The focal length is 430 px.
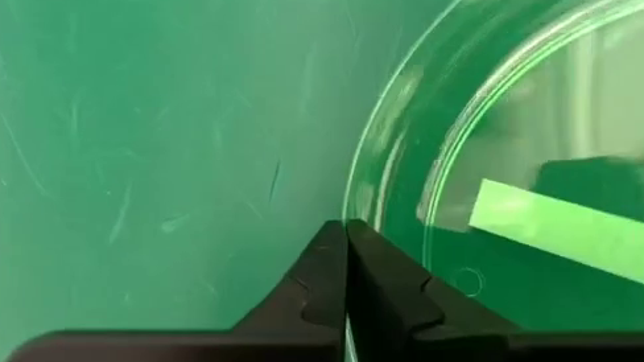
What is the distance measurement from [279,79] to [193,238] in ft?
0.164

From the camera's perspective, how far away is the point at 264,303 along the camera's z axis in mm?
65

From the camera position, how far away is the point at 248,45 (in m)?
0.118

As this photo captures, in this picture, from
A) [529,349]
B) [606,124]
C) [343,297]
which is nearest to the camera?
[529,349]

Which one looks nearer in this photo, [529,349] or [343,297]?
[529,349]

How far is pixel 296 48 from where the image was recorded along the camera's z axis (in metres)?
0.116

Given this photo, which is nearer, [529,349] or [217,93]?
[529,349]

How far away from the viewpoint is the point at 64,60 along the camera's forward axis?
123mm

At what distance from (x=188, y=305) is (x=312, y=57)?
0.253 ft

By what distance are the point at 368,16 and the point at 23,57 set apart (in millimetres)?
105

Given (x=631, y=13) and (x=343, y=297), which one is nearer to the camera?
(x=343, y=297)

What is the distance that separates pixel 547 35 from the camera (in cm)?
10.9

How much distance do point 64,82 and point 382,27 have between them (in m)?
0.094

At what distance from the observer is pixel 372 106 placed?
115 mm

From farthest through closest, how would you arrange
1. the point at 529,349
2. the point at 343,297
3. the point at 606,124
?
the point at 606,124, the point at 343,297, the point at 529,349

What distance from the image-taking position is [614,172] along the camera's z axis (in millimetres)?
106

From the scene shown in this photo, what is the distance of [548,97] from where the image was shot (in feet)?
0.356

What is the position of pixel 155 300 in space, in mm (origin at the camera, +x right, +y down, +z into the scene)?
(-48, 34, 120)

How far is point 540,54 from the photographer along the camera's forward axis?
0.359 ft

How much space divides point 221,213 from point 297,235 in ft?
0.072

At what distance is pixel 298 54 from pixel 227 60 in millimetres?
20

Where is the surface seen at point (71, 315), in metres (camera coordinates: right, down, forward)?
(-0.074, 0.040, 0.123)

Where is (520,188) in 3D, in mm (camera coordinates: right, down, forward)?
(49, 2, 108)
